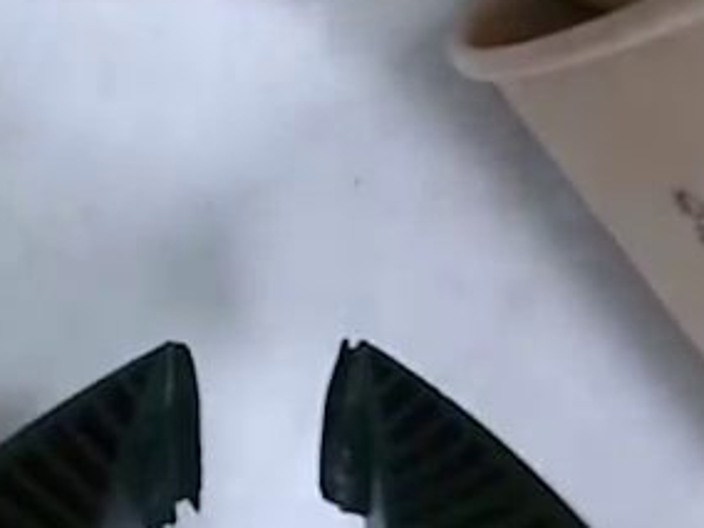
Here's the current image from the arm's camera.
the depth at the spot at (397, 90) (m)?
0.163 m
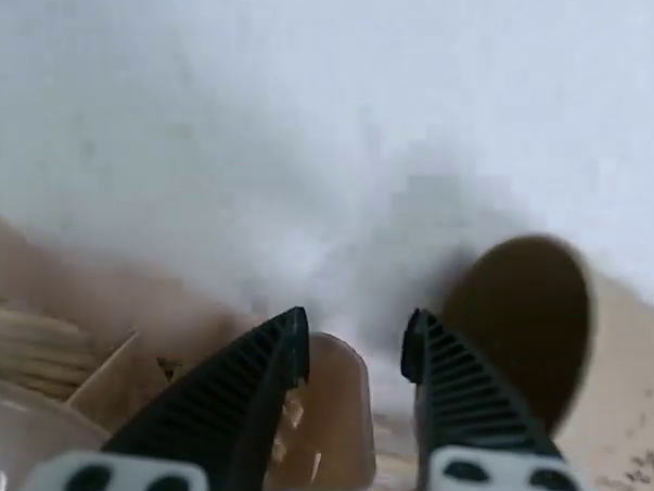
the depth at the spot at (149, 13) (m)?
0.154 m
